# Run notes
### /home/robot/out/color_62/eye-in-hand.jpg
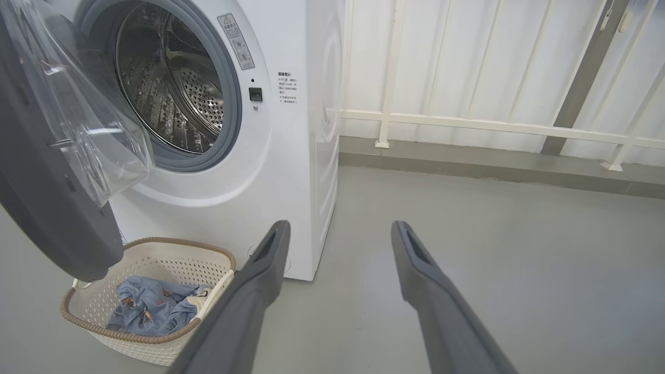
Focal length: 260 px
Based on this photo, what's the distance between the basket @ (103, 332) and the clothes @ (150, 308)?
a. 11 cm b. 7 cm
a

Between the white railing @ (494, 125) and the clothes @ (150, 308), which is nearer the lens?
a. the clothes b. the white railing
a

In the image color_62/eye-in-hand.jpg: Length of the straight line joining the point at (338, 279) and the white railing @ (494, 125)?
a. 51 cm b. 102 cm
b

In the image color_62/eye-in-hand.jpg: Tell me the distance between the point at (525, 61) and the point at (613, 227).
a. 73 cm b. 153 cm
a

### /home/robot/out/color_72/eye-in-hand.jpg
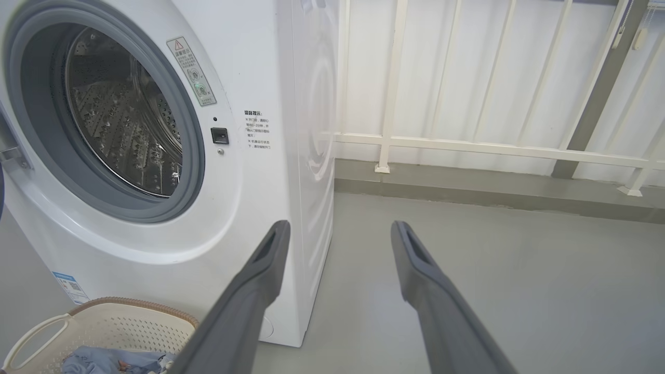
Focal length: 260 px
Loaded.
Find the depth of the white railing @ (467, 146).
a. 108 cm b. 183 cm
a

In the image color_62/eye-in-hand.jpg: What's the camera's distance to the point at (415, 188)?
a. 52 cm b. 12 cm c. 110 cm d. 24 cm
c

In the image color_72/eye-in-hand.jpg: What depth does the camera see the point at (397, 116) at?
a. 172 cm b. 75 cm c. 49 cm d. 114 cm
d

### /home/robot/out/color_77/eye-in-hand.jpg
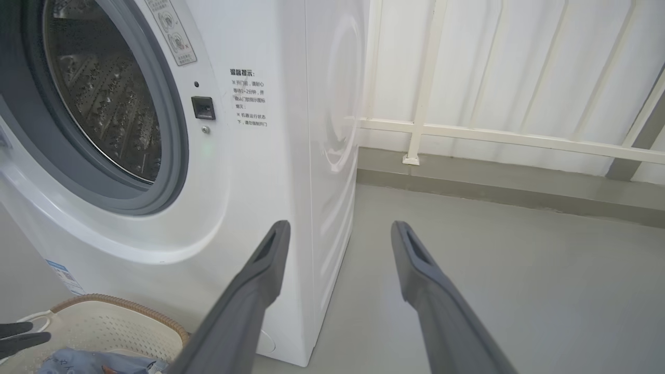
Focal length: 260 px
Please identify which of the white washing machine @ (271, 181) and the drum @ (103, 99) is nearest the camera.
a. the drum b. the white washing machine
b

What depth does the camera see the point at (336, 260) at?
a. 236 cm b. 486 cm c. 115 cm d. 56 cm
d

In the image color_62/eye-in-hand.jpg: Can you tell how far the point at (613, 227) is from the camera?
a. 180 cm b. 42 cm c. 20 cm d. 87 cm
d

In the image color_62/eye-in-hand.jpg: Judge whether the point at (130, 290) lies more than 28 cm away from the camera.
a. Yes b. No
a

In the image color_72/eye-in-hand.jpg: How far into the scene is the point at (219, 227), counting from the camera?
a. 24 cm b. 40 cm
b

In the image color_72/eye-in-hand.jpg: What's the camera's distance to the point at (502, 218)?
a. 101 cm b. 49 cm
a

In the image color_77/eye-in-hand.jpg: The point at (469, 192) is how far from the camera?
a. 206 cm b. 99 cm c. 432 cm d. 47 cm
b

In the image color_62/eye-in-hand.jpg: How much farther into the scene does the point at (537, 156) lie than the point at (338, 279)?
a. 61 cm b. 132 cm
a

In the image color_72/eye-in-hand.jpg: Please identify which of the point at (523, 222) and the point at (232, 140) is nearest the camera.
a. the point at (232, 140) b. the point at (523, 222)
a

